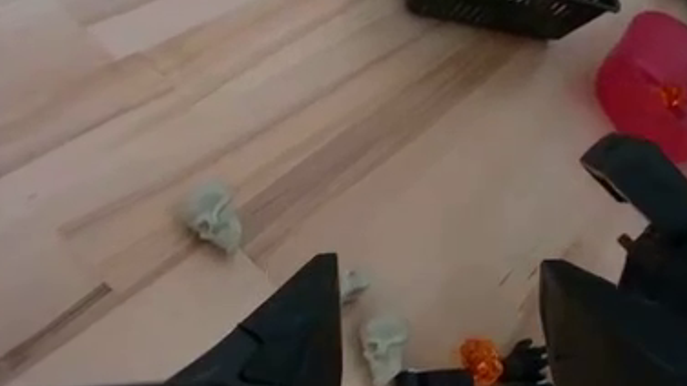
**Question:** For the point at (243, 192) and the point at (593, 24), which is farther from the camera?
**Answer:** The point at (593, 24) sits farther back.

**Question:** The point at (662, 64) — depth?
**Answer:** I'd estimate 452 mm.

**Question:** How much greater is the camera distance to the point at (92, 286) than to the point at (671, 352)?
**Answer:** Roughly 178 mm.

**Question:** Guess how far the point at (152, 221) is from the lens.
**Answer:** Approximately 266 mm.

**Question:** So how far away from us is the point at (624, 124) in this picture?
**Answer:** Looks like 406 mm.

